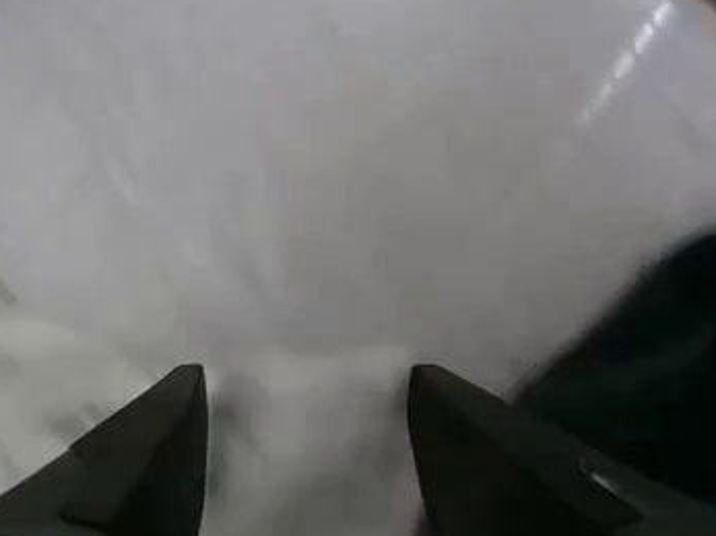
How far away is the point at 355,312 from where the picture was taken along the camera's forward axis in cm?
14.0

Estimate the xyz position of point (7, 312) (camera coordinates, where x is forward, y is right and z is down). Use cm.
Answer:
(12.3, -6.9, 0.9)

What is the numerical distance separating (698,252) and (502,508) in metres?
0.099

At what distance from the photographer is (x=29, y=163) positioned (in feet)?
0.424

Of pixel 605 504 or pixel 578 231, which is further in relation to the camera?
pixel 578 231

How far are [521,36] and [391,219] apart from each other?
0.175 feet

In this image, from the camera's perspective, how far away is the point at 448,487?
9.1 centimetres

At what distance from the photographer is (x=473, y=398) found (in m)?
0.094

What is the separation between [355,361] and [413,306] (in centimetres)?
1.7

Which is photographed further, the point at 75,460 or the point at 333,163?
the point at 333,163

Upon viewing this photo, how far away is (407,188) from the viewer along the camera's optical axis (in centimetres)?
14.7

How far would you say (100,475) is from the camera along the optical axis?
0.213 feet

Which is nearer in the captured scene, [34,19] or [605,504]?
[605,504]

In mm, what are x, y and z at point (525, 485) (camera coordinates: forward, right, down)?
(72, 17, 23)

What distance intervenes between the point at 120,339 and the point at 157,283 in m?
0.013

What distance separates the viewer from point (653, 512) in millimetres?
65

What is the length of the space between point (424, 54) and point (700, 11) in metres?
0.067

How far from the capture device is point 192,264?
133 millimetres

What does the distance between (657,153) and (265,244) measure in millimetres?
90

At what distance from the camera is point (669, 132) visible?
0.163m

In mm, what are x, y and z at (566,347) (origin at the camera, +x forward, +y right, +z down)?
(146, 42, 17)
